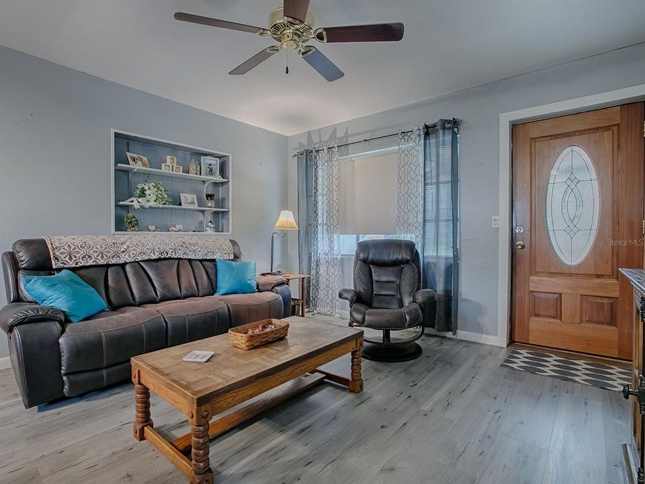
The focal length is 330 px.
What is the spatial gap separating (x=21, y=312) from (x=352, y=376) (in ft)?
6.96

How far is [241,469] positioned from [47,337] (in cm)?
149

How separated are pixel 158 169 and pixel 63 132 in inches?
35.4

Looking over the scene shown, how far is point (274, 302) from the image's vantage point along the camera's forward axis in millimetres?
3348

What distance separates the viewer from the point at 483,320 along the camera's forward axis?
11.0ft

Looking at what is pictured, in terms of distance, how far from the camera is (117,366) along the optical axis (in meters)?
2.30

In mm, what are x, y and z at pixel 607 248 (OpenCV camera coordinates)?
(2457, 55, 2857)

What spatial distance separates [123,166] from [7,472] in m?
2.64

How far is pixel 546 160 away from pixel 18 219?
4.73m

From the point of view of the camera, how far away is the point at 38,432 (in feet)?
5.96

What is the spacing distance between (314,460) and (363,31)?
228 centimetres

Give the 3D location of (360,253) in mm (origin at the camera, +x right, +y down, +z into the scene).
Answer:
(408, 119, 3568)

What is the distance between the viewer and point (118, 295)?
2.87 metres

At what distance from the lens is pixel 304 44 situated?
7.13 feet

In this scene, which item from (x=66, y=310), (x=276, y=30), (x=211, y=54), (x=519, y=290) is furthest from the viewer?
(x=519, y=290)

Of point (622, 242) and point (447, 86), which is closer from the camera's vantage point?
point (622, 242)

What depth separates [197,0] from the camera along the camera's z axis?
2.16 m

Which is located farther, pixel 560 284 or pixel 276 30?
pixel 560 284

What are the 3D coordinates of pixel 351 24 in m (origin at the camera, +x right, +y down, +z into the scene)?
(0.22, -1.62, 2.47)

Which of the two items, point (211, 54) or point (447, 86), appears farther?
point (447, 86)

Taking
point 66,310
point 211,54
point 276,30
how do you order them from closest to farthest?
point 276,30, point 66,310, point 211,54

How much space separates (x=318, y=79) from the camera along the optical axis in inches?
127

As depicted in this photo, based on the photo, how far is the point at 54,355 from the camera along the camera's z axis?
2051 millimetres
